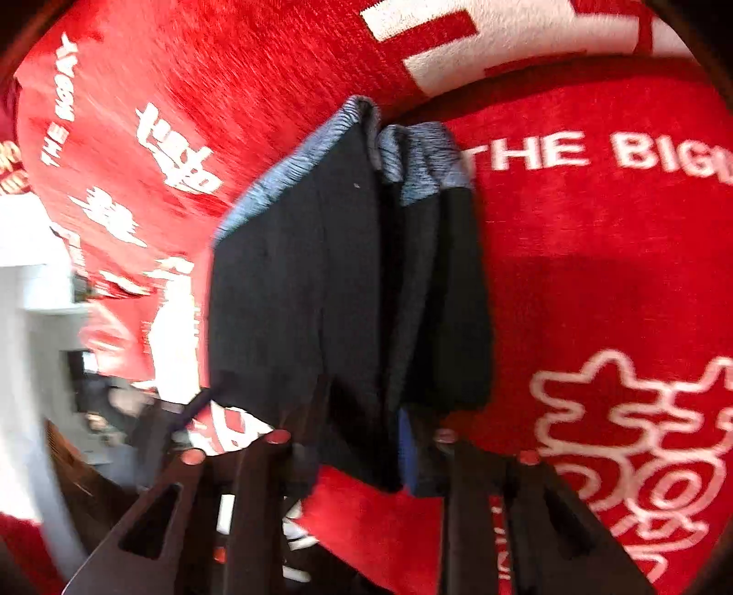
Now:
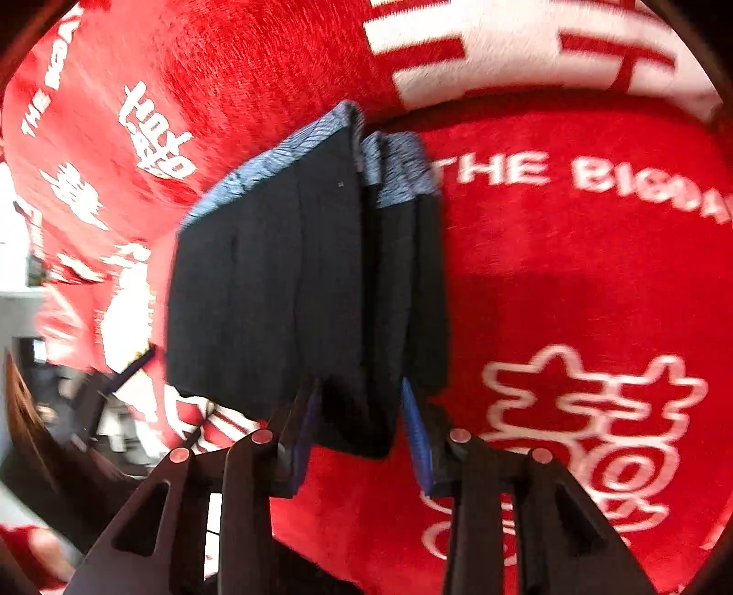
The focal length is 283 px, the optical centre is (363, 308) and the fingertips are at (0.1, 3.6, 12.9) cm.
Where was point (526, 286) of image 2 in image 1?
[572, 281]
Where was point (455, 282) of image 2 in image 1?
[496, 280]
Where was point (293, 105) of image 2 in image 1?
[307, 107]
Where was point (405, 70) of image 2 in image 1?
[415, 55]
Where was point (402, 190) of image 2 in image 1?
[422, 184]
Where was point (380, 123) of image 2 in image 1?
[400, 115]
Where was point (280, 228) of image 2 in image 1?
[302, 236]
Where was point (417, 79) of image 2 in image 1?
[430, 63]
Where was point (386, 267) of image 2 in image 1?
[408, 267]
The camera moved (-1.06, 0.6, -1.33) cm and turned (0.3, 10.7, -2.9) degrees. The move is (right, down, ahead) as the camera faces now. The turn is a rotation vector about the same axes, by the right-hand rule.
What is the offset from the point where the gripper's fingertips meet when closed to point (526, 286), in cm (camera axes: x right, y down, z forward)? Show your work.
Match in image 1: (572, 281)
Lens distortion: too large to triangulate
Depth ≈ 15.1 cm
Right of the camera ≈ 9.9 cm
Down from the camera ≈ -1.4 cm
From the fingertips = (right, down, depth) − fingertips = (9.9, -1.4, 15.1) − (0.1, 3.6, 12.9) = (9.8, -5.0, 2.2) cm
Between the fingers? no
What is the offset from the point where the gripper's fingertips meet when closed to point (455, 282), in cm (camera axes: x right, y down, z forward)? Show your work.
Match in image 1: (496, 280)
Lens distortion: too large to triangulate
Depth ≈ 17.4 cm
Right of the camera ≈ 5.9 cm
Down from the camera ≈ -1.7 cm
From the fingertips = (right, down, depth) − fingertips = (5.9, -1.7, 17.4) − (0.1, 3.6, 12.9) = (5.8, -5.3, 4.5) cm
Between the fingers? no
